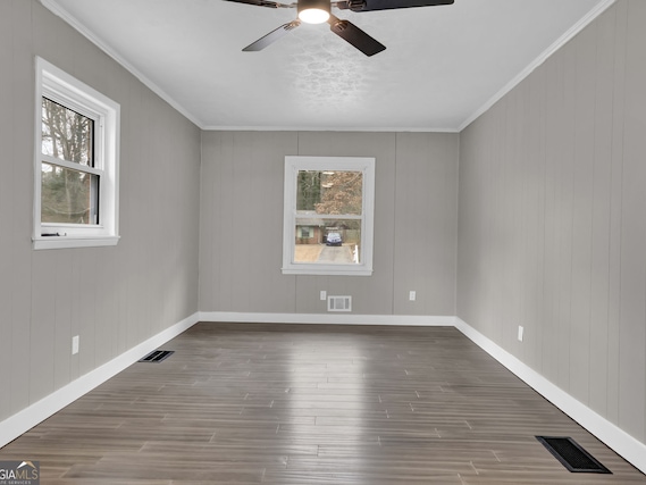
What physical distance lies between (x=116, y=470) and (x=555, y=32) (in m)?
3.69

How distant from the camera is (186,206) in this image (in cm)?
516

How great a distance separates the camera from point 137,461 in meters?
2.19

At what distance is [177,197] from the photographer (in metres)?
4.86

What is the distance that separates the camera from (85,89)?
304 centimetres

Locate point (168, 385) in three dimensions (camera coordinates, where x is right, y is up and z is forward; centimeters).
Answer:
(-117, -109, 330)

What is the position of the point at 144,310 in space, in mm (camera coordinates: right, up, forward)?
(-1676, -641, 4088)

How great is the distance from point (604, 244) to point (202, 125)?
4.70m

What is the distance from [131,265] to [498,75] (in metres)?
3.58

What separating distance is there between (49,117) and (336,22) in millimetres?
2016

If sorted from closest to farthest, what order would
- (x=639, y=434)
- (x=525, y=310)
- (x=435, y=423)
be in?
1. (x=639, y=434)
2. (x=435, y=423)
3. (x=525, y=310)

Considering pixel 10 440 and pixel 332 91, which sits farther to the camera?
pixel 332 91

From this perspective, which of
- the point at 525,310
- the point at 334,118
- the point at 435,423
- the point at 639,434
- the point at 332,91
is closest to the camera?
the point at 639,434

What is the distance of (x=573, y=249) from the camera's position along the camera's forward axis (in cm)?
281

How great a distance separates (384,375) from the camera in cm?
359

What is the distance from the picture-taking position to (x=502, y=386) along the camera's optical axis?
11.0 ft

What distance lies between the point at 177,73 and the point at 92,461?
306cm

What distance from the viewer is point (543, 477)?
2.07 m

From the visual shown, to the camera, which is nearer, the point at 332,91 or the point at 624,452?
the point at 624,452

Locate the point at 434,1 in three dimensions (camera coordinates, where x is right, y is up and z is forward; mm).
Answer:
(492, 1063, 1897)

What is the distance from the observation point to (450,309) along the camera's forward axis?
18.4ft

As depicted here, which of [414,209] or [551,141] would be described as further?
[414,209]

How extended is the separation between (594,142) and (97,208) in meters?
3.56
